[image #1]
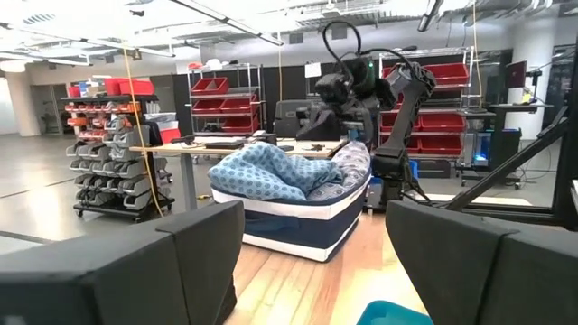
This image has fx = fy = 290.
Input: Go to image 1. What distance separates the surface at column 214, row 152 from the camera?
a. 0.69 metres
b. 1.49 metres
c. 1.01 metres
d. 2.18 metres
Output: d
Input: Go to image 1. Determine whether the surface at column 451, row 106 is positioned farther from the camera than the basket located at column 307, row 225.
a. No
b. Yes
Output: b
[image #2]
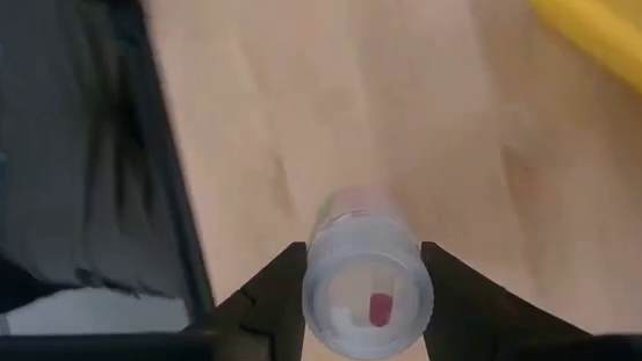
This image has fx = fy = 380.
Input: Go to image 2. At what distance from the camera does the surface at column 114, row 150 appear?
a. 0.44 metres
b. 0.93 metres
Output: a
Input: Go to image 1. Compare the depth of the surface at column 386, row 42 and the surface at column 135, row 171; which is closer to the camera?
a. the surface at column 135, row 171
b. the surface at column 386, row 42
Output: a
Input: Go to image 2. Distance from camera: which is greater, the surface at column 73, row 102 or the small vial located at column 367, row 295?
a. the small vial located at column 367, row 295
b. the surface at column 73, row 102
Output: b
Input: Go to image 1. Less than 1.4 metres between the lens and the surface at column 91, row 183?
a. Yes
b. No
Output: b
